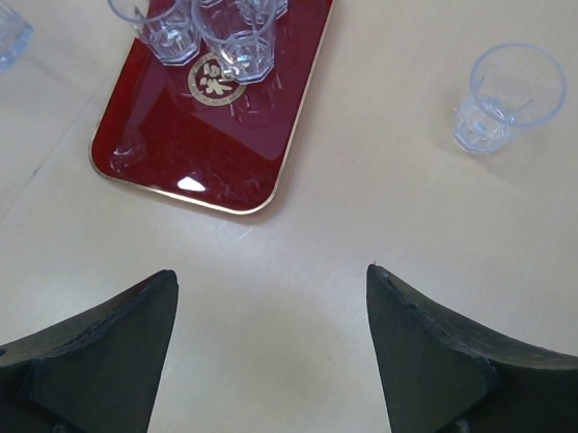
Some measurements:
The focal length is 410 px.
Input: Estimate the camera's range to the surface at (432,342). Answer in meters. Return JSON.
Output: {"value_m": 0.082}
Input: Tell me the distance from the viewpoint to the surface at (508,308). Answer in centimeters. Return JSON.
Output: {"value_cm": 31.4}
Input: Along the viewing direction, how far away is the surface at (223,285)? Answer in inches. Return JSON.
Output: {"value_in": 13.1}
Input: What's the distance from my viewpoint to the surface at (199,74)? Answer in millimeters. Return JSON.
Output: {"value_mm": 375}
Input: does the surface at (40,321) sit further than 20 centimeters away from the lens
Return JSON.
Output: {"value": true}
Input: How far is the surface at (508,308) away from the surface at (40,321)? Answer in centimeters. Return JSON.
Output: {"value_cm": 37.7}
